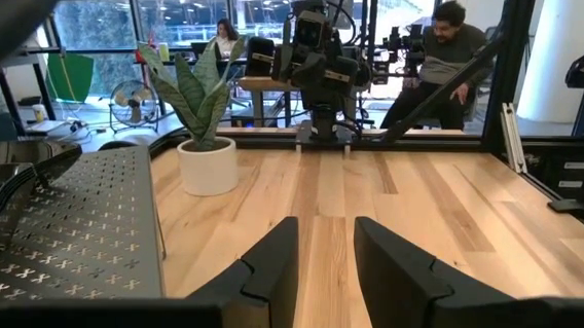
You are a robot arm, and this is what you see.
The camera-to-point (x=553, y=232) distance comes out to 41.8 cm.
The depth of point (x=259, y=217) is 48.1 cm.
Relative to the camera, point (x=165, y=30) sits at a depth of 455.0 cm.
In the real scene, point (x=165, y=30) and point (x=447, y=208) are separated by 486.7 cm, point to point.
